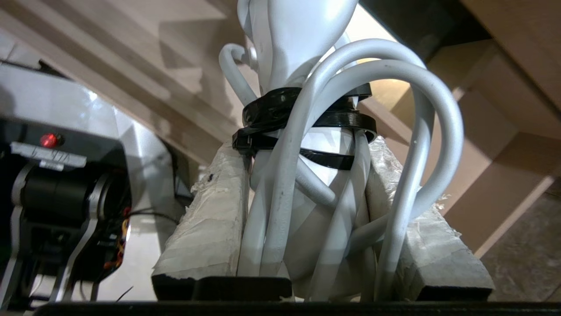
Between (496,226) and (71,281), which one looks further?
(71,281)

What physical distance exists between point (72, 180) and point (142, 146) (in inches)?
7.41

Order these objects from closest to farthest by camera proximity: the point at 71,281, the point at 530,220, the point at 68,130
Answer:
the point at 530,220 < the point at 68,130 < the point at 71,281

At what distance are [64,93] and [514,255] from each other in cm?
79.4

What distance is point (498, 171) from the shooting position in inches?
18.99

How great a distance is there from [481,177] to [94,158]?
0.73 meters

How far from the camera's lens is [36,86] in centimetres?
48.6

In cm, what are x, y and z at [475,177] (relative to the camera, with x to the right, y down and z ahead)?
(35.8, 3.4, 52.4)

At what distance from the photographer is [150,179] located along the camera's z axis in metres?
0.58

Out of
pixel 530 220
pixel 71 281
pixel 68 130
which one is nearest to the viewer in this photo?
pixel 530 220

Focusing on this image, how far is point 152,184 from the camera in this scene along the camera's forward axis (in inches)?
23.12

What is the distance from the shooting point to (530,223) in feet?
1.38

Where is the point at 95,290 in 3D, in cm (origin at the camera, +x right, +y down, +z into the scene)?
(-40.7, 28.5, 60.9)

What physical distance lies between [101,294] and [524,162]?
84.6cm

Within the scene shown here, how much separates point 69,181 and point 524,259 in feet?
2.75

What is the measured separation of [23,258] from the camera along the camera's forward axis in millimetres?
629

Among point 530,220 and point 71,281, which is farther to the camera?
point 71,281

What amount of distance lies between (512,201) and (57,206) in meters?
0.86

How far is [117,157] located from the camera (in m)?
0.55

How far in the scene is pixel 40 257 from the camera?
25.31 inches

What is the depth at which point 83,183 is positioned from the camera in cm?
59.9

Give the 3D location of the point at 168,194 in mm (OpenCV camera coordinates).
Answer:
(-249, 76, 617)

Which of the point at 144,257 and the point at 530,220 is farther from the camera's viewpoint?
the point at 144,257
